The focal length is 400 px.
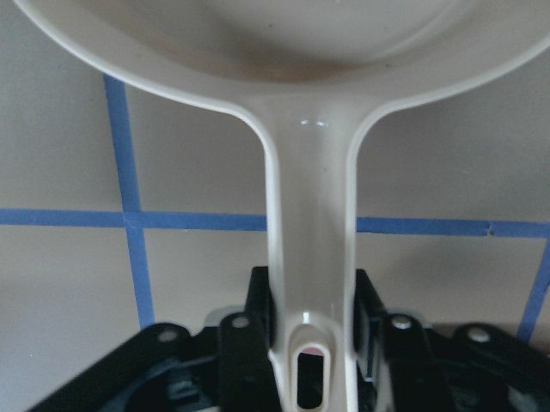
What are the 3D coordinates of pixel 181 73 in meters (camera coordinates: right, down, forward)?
(-0.038, -0.052, 0.155)

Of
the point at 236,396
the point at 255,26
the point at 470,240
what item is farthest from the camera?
the point at 470,240

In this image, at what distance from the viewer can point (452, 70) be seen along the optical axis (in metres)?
0.14

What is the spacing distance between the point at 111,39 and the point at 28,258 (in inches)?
5.98

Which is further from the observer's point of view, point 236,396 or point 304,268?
point 304,268

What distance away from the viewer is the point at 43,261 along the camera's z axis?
23.2 cm

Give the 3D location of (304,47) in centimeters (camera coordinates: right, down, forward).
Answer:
(1.1, -6.9, 17.5)

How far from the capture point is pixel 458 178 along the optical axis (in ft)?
0.70

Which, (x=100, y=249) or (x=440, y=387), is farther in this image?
(x=100, y=249)

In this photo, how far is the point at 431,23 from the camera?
0.547 ft

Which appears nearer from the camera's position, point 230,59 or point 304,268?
point 304,268

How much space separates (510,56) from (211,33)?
0.12 m

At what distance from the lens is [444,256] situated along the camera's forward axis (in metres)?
0.23

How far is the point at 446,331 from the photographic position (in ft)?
0.80

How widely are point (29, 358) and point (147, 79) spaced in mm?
221

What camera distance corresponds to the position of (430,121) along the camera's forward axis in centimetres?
20.4

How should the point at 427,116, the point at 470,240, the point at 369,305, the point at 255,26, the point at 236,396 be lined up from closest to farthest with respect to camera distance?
the point at 236,396 < the point at 369,305 < the point at 255,26 < the point at 427,116 < the point at 470,240

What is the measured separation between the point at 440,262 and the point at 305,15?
0.15 m

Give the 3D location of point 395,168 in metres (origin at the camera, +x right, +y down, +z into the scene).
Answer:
(0.062, -0.019, 0.211)

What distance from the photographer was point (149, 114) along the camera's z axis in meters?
0.20

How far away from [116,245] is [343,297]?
0.481 feet

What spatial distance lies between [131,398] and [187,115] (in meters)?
0.15

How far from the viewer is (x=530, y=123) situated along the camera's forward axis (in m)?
0.20
